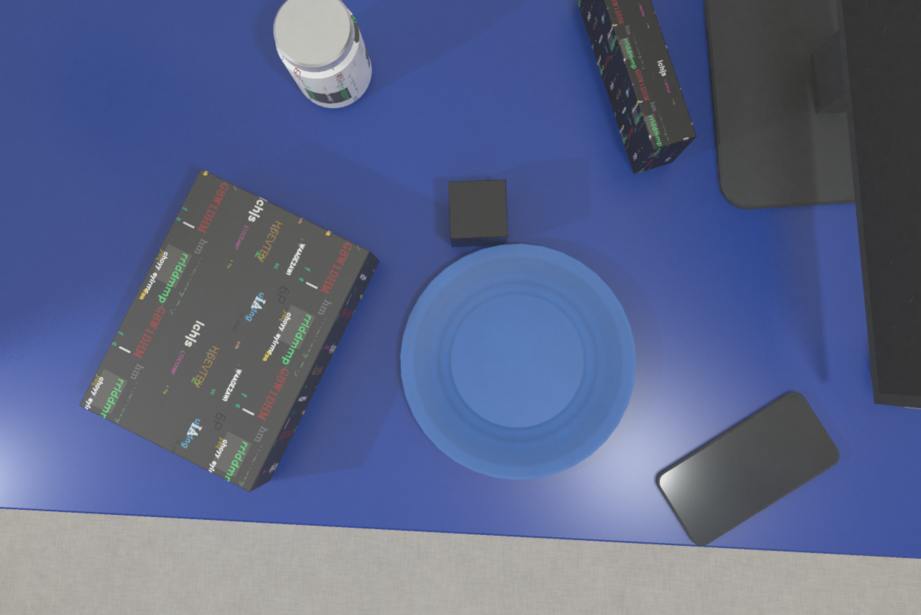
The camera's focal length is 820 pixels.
Query: How far apart, point to point, are the plate at <518, 361> and point <304, 606> in mm? Answer in a sentence.
Result: It comes to 1134 mm.
Query: What's the 3D distance the block at <478, 213> to the jar at <323, 50> in mm? Answer in a sentence.
Result: It's about 185 mm.
Query: Compute the depth of the plate at <518, 361> in camera coordinates. Answer in mm. Answer in a sentence.
Result: The depth is 743 mm.
Query: How far back from the lens is point <159, 119> in mm? Answer in a sentence.
Result: It's roughly 771 mm from the lens.
Query: What's the distance from my viewpoint to the block at <478, 213> in mm? Tell me briefly.
Result: Depth: 707 mm.
